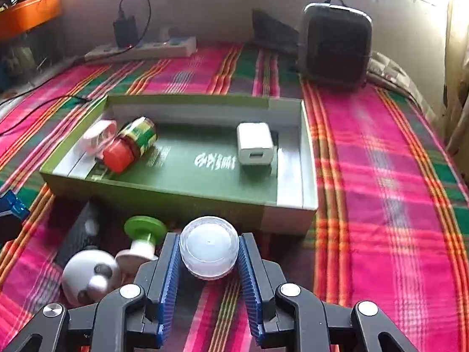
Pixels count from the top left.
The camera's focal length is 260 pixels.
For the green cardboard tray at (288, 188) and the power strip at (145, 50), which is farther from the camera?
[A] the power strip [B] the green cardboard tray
A
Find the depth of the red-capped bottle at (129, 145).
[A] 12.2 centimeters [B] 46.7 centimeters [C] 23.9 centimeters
C
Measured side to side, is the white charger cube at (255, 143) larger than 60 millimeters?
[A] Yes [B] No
B
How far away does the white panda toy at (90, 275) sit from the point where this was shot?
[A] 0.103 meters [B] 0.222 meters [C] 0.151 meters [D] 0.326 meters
C
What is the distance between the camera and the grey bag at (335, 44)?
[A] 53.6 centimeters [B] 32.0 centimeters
B
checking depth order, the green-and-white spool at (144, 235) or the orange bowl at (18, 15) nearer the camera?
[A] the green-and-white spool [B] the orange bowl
A
